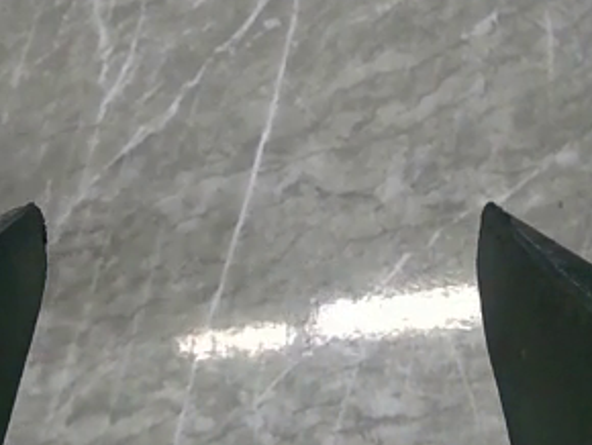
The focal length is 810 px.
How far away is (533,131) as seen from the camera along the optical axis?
12.24 inches

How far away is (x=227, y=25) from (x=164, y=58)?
4.0 cm

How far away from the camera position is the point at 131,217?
1.317 ft

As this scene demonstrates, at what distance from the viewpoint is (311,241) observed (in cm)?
35.0

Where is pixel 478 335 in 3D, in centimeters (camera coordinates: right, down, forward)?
(6.9, 4.2, 30.9)

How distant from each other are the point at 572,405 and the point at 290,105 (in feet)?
0.92

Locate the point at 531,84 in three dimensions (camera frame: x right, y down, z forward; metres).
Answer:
(0.093, -0.055, 0.315)

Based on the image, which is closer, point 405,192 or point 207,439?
point 405,192

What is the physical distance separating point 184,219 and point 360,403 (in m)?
0.12

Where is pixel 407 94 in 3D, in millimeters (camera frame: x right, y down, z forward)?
(47, -55, 339)

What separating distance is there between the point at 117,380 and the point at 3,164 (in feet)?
0.50

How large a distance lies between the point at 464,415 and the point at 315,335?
69 millimetres

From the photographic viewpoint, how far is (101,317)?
39.9 centimetres

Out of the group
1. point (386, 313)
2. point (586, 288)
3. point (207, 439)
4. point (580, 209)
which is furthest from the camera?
point (207, 439)

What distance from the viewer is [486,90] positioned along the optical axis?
0.32 metres

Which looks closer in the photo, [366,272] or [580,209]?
[580,209]

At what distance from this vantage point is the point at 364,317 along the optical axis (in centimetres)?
33.2

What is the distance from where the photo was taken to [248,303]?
360 mm

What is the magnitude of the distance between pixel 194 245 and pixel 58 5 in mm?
186

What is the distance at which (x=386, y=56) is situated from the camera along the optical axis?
348mm

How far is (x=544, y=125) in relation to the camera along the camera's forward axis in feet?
1.02

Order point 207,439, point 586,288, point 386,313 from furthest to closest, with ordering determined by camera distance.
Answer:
point 207,439, point 386,313, point 586,288

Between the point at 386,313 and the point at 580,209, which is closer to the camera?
the point at 580,209
